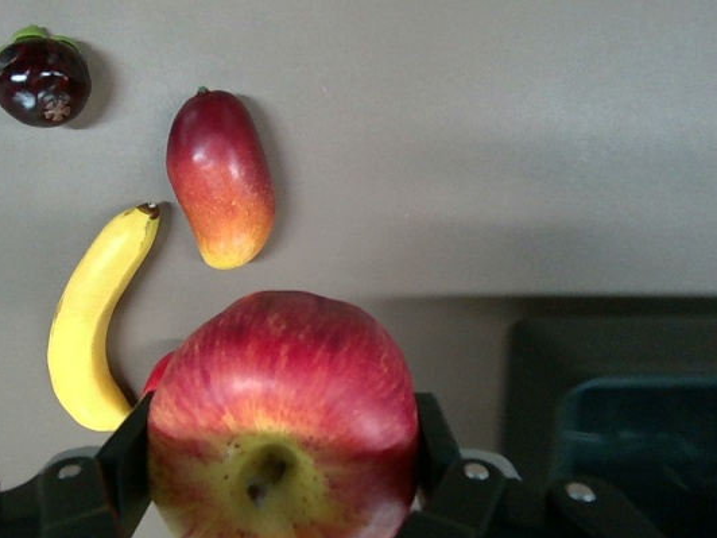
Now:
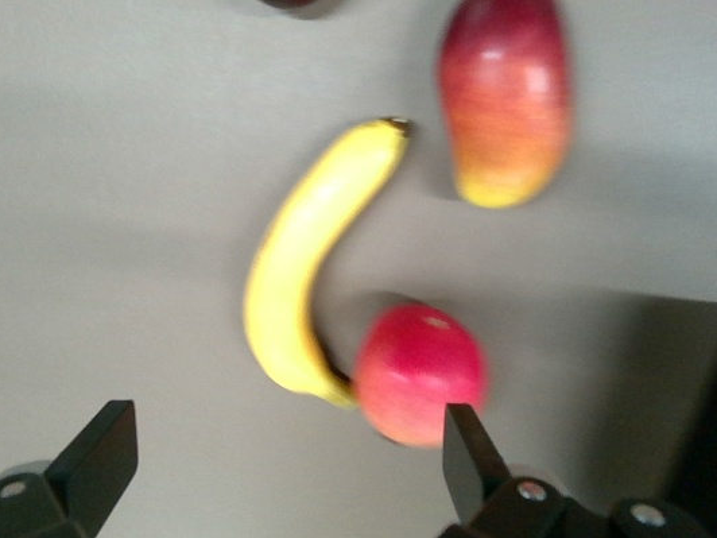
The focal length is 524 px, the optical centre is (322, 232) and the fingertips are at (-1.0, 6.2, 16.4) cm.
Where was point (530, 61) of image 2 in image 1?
[227, 159]
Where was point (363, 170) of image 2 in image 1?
[125, 249]
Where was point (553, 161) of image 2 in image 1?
[259, 230]
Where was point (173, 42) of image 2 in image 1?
out of view
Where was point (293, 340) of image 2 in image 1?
[90, 389]
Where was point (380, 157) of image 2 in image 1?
[137, 237]
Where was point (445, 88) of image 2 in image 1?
[173, 181]
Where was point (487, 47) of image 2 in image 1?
[196, 150]
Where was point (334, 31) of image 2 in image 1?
[99, 137]
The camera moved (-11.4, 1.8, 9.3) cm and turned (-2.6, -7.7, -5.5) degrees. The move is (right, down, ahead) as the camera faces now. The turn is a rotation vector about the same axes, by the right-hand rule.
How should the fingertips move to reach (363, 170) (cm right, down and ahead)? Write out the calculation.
Same point in image 1: (125, 249)
Lens distortion: small
Without the rotation = (125, 249) rotated by (2.6, 7.7, 5.5) degrees = (202, 210)
Disparity in x = 202 − 363 = -161 px
Pixels from centre = 202 − 322 = -120 px
Depth = (focal length × move right − pixels from centre × move ahead) / disparity = (524 × (-11.4) − (-120) × 9.3) / (-161) = (-5973.6 − (-1116)) / (-161) = -4857.6 / (-161) = 30.2 cm
Right of the camera = (x − centre x) × depth / focal length = (363 − 322) × 30.2 / 524 = 2.4 cm
Down from the camera = (y − centre y) × depth / focal length = (170 − 232) × 30.2 / 524 = -3.6 cm
From the fingertips = (right, down, depth) − fingertips = (2.4, -3.6, 30.2) − (-1.0, 6.2, 16.4) = (3.4, -9.8, 13.8) cm
Between the fingers? no
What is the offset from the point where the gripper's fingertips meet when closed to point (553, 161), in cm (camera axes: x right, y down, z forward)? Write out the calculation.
Same point in image 1: (259, 230)
Lens distortion: small
Without the rotation = (259, 230) rotated by (2.6, 7.7, 5.5) degrees = (331, 204)
Disparity in x = 331 − 553 = -222 px
Pixels from centre = 331 − 322 = 9 px
Depth = (focal length × move right − pixels from centre × move ahead) / disparity = (524 × (-11.4) − 9 × 9.3) / (-222) = (-5973.6 − 83.7) / (-222) = -6057.3 / (-222) = 27.3 cm
Right of the camera = (x − centre x) × depth / focal length = (553 − 322) × 27.3 / 524 = 12.0 cm
Down from the camera = (y − centre y) × depth / focal length = (161 − 232) × 27.3 / 524 = -3.7 cm
From the fingertips = (right, down, depth) − fingertips = (12.0, -3.7, 27.3) − (-1.0, 6.2, 16.4) = (13.0, -9.9, 10.9) cm
Between the fingers? no
